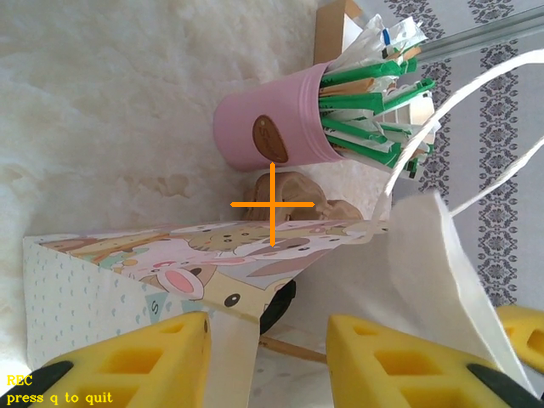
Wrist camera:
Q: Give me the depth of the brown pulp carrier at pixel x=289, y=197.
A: It's 41.2 cm away.
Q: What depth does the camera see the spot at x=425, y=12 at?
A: Around 72.7 cm.
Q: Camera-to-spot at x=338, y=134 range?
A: It's roughly 30.6 cm from the lens.
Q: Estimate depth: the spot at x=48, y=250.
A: Estimated at 21.6 cm.
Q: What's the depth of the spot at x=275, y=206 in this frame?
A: Looks like 38.1 cm.
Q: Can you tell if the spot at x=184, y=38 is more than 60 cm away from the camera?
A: No
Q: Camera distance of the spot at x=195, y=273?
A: It's roughly 12.5 cm from the lens.
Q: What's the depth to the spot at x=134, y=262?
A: Close to 15.4 cm.
